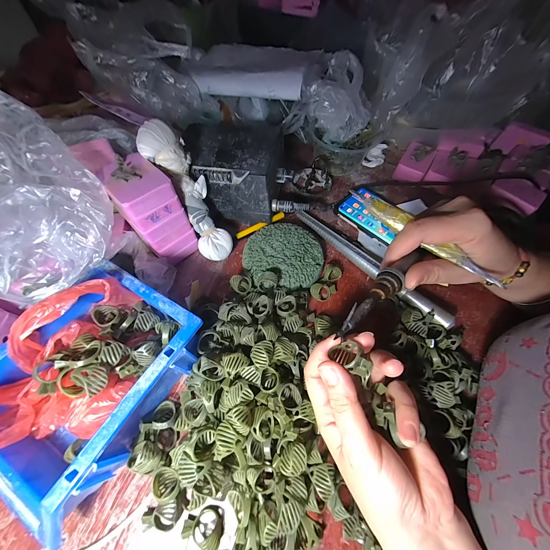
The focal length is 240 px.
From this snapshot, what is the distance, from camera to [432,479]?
158 mm

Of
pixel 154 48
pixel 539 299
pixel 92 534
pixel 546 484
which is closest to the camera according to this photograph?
pixel 546 484

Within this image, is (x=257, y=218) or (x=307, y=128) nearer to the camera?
(x=257, y=218)

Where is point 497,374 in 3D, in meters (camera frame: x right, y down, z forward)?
(0.192, 0.086, 0.203)

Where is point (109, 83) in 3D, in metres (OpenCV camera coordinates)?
(-0.232, -0.270, 0.332)

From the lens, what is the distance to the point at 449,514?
0.495 ft

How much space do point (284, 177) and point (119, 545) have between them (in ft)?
1.33

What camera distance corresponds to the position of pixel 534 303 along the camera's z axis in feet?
0.89

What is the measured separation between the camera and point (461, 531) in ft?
0.49

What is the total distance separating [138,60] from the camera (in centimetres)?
32.0

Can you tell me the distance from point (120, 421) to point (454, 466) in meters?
0.27

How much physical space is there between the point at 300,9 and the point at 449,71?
27.6 cm

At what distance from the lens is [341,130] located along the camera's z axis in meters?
0.35

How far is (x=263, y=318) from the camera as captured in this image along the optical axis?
0.800 ft

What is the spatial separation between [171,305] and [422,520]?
0.756ft

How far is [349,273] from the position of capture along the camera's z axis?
322mm

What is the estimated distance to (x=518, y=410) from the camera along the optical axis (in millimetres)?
174

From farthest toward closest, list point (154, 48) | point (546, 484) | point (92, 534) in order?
1. point (154, 48)
2. point (92, 534)
3. point (546, 484)

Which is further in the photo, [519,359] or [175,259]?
[175,259]

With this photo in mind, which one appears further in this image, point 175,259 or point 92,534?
point 175,259

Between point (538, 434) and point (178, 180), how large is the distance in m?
0.38

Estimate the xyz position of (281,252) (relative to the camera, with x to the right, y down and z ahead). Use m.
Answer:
(0.008, -0.029, 0.304)

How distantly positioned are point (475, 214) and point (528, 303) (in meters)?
0.18
